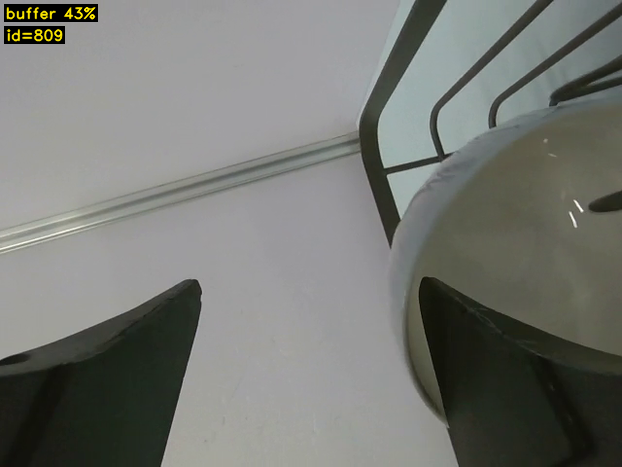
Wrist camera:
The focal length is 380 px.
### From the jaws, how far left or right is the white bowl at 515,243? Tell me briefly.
Something like 3.5 inches to the right.

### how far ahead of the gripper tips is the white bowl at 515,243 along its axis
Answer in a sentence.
The white bowl at 515,243 is 0.7 inches ahead.

